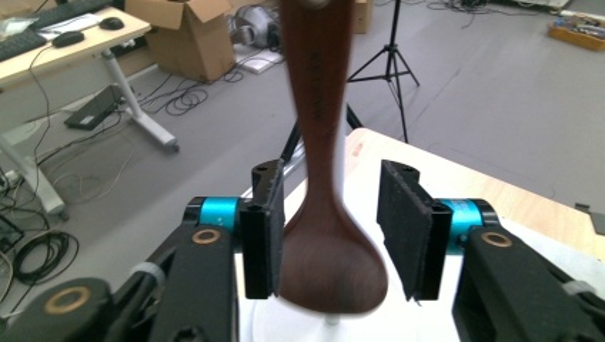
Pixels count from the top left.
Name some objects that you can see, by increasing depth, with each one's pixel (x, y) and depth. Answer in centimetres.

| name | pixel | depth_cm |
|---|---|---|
| white desk | [565, 235] | 48.3 |
| white desk | [16, 71] | 99.2 |
| black computer mouse | [67, 39] | 112.1 |
| black computer mouse | [110, 23] | 120.6 |
| black cable | [56, 241] | 127.6 |
| black tripod | [391, 73] | 171.6 |
| cardboard box | [190, 39] | 188.0 |
| black cable | [181, 100] | 197.0 |
| cardboard box | [558, 36] | 218.4 |

